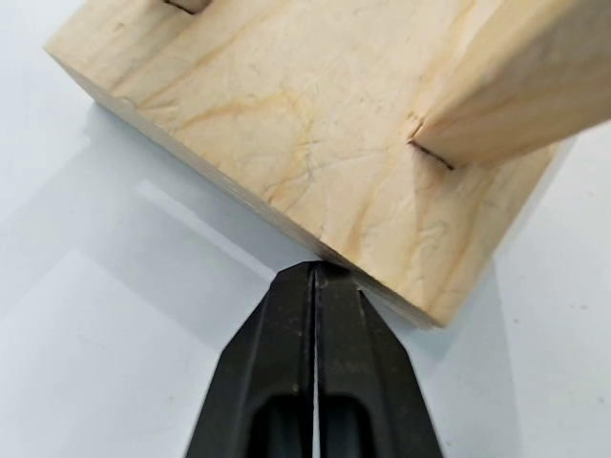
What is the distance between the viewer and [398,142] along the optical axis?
0.265ft

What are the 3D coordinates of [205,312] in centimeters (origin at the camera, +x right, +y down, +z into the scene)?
(-3.6, 2.1, 9.8)

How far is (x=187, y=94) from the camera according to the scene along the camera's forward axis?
0.081m

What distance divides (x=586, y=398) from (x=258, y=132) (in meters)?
0.133

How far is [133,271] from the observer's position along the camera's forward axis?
0.101 metres

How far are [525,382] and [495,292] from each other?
3.0 cm

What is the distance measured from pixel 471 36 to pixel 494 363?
10.4 centimetres

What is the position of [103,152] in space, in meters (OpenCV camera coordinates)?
(-0.079, -0.037, 0.110)

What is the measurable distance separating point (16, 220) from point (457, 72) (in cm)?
15.4

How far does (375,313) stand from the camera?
0.218 ft

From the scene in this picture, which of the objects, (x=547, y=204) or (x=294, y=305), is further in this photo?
(x=547, y=204)

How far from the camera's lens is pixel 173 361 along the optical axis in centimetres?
9.4

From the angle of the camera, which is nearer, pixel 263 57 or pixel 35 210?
pixel 263 57

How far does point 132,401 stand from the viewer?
92 mm

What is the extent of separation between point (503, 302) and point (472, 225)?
36 mm

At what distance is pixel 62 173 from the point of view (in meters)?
0.108

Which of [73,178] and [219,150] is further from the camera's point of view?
[73,178]

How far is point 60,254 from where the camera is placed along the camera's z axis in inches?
4.02

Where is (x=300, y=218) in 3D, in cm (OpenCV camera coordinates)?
(-0.3, -0.9, 7.6)

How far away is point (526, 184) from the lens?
85 millimetres
